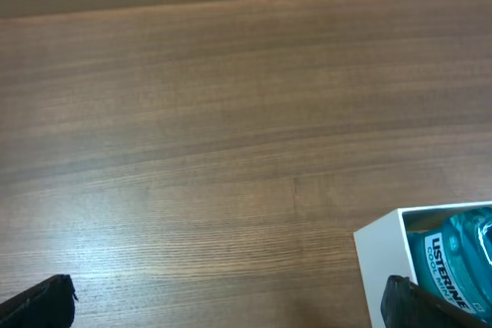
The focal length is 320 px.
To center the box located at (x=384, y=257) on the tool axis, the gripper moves 5.0 in to the right and 4.0 in down.
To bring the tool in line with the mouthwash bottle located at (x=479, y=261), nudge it right.
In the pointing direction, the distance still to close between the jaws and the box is 5.4 in.
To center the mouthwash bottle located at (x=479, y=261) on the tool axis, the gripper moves 6.1 in to the right and 2.4 in down.
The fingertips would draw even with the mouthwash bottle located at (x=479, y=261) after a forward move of 3.3 in.
